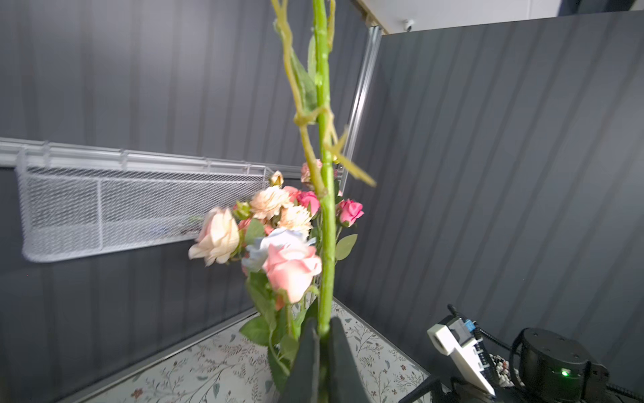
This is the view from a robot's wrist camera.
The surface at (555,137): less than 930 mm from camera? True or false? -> True.
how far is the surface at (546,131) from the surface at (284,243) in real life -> 678 mm.
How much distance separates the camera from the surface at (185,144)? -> 474 mm.
